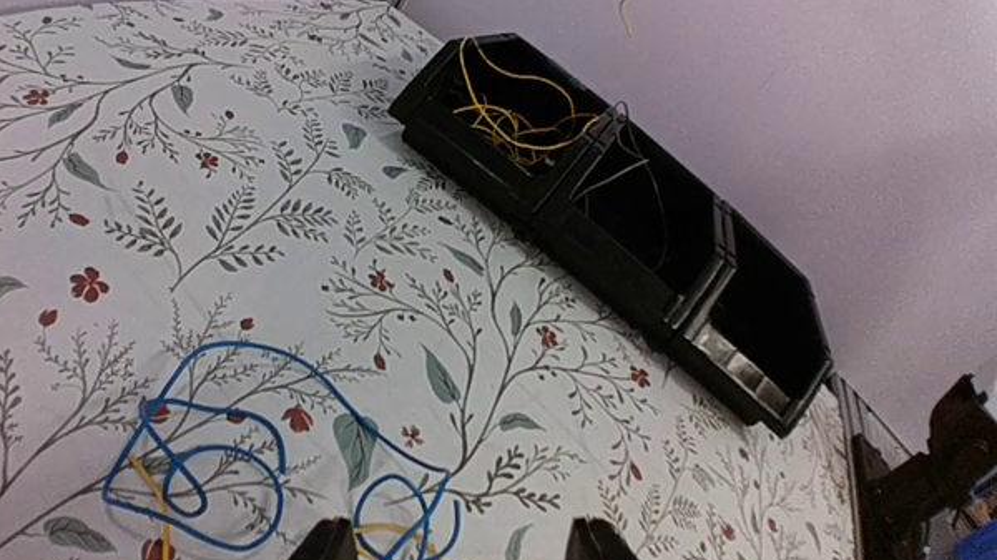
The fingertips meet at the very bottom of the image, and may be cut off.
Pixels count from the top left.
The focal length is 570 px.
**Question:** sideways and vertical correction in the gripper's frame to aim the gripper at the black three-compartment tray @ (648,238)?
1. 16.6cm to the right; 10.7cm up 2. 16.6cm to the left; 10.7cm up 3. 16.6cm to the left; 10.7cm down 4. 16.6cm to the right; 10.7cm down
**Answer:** 4. 16.6cm to the right; 10.7cm down

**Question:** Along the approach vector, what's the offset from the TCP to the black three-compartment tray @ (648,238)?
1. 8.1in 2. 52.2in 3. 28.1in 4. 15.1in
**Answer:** 4. 15.1in

